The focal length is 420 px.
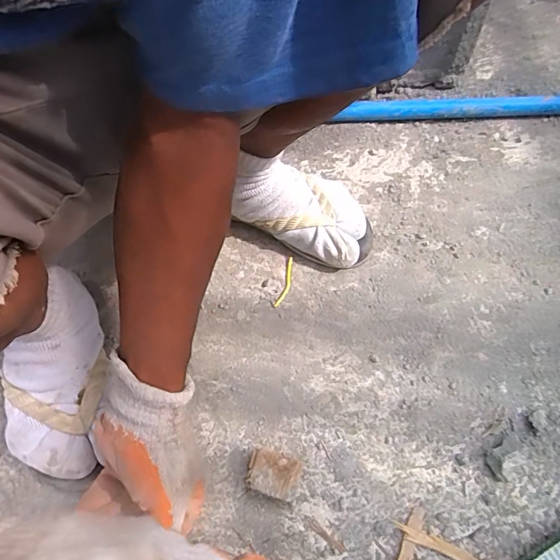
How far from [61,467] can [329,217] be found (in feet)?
1.227

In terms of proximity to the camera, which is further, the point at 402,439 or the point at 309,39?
the point at 402,439

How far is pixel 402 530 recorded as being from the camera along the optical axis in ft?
1.210

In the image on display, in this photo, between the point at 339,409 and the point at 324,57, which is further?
the point at 339,409

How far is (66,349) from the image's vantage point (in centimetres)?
39.6

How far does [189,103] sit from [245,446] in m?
0.320

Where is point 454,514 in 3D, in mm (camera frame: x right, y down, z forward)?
(160, 214, 376)

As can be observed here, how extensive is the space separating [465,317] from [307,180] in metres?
0.246

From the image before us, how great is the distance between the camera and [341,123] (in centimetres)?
62.3

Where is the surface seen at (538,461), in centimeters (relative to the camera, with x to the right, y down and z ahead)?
(24.7, 17.3, 39.3)

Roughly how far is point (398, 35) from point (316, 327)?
320mm

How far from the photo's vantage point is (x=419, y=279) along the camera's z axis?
1.625 feet

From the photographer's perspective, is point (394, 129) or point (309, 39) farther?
point (394, 129)

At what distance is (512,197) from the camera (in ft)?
1.797

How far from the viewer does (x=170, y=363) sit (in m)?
0.304

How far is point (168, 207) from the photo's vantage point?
270mm

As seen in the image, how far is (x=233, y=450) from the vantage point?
41.3 cm

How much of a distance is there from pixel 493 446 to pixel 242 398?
0.824 ft

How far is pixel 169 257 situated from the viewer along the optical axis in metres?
0.281

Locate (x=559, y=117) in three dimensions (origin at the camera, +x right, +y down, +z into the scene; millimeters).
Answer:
(406, -236, 601)

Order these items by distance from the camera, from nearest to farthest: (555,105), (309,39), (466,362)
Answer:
(309,39) < (466,362) < (555,105)

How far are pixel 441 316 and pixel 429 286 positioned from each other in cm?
4.1

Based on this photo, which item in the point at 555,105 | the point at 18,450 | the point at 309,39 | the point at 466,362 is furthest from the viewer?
the point at 555,105
